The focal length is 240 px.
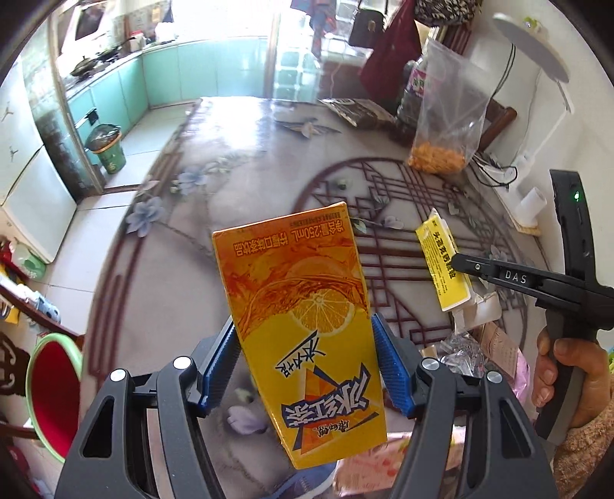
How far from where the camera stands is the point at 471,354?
20.7 cm

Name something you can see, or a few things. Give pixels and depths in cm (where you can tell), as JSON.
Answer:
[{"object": "white plug", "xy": [531, 203]}, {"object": "patterned round table", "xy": [238, 184], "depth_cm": 30.8}, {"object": "green bin", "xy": [107, 150]}, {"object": "red basin", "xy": [50, 391]}, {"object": "orange-yellow drink carton", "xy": [302, 318], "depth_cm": 9.7}, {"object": "box", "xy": [441, 264], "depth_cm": 24.6}]

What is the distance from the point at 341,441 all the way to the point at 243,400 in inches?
4.65

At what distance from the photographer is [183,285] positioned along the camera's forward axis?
22.4cm

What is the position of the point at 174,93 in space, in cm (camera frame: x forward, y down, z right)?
(174.9, -176.6, -141.5)

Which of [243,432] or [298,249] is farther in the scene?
[243,432]

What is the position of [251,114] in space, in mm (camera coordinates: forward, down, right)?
(420, -303, -118)

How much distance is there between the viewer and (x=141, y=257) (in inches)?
9.07

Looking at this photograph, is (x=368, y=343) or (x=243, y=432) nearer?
(x=368, y=343)

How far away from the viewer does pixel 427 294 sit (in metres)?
0.26

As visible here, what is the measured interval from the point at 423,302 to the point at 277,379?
22.3 centimetres

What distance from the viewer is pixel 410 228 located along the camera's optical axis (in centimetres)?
31.5

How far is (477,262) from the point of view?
159 mm

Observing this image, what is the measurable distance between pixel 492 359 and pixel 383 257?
198 millimetres

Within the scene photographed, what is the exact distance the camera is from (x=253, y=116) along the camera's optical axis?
1.367ft

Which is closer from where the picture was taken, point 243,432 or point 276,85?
point 243,432

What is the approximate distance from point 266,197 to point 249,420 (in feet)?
0.86

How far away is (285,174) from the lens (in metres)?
0.33
